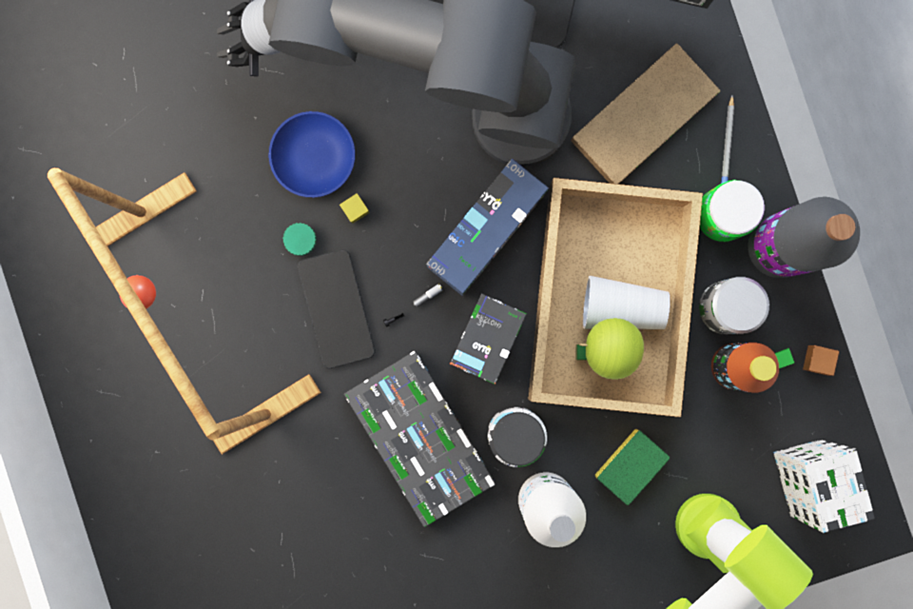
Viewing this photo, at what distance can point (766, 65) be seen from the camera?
8.548 feet

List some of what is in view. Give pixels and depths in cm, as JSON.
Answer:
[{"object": "sponge", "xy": [631, 466], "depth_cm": 185.4}, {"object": "box", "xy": [824, 485], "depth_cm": 172.0}]

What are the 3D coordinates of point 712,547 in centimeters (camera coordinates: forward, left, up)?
(171.0, -32.1, -30.5)

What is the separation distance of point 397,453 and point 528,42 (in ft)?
2.032

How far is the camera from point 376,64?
190.9cm

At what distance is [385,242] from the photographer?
74.85 inches

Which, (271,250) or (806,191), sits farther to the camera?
(806,191)

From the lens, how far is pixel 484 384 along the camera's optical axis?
1895 mm

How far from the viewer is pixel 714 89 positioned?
6.155ft

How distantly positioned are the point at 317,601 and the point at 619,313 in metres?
0.576

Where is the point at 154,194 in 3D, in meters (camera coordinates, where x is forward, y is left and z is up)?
(1.891, 0.419, 0.152)

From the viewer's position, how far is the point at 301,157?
1.901 metres

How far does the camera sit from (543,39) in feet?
6.233

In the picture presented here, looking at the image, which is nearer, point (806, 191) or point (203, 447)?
point (203, 447)

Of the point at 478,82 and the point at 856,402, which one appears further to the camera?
the point at 856,402

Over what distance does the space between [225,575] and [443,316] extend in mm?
468

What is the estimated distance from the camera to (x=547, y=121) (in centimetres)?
169.1

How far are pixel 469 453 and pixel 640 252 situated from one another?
366mm
